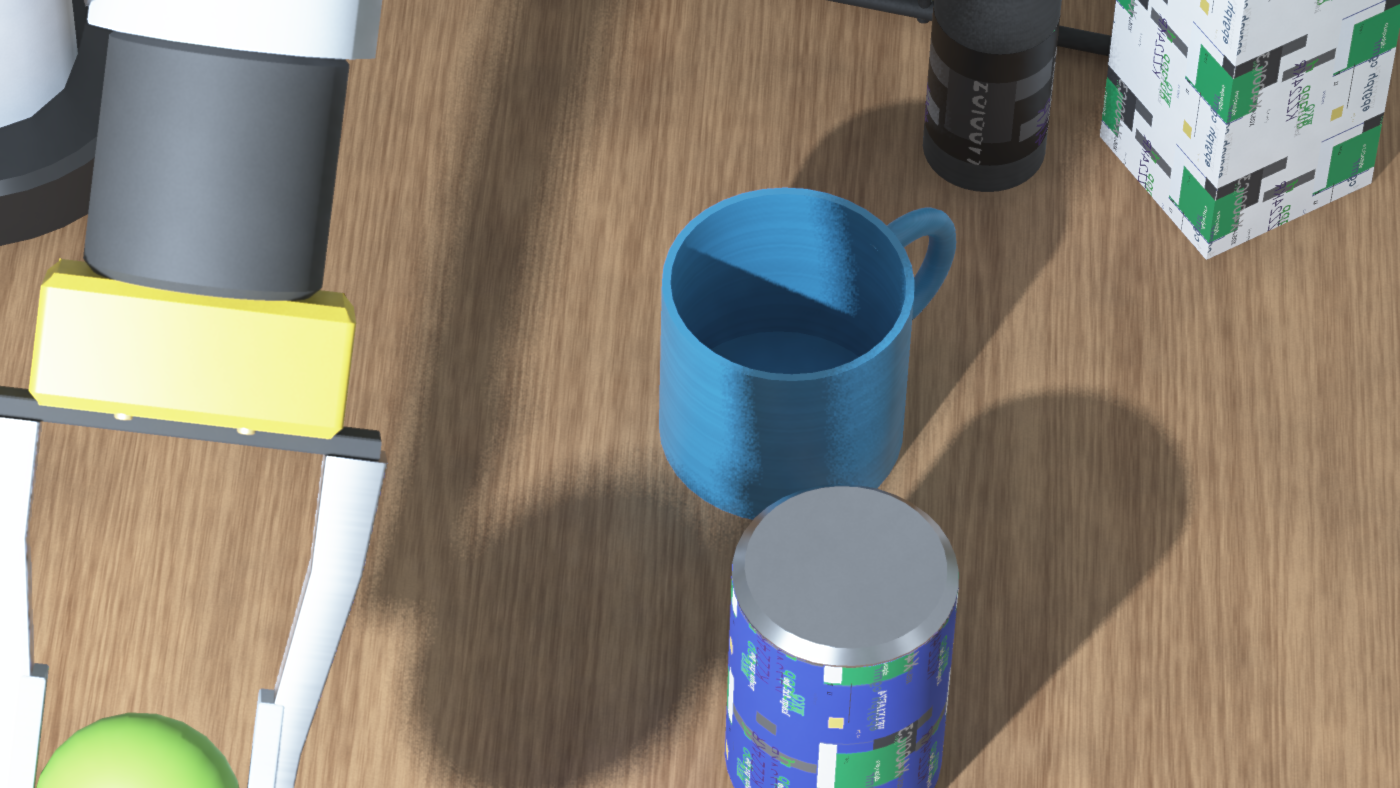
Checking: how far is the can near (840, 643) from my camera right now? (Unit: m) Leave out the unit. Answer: 1.64
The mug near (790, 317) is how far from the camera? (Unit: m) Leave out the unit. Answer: 1.85
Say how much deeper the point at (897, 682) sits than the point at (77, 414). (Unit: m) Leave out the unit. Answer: 0.24
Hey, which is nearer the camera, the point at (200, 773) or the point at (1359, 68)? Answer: point at (200, 773)
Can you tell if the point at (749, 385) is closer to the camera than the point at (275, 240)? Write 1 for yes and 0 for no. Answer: 0
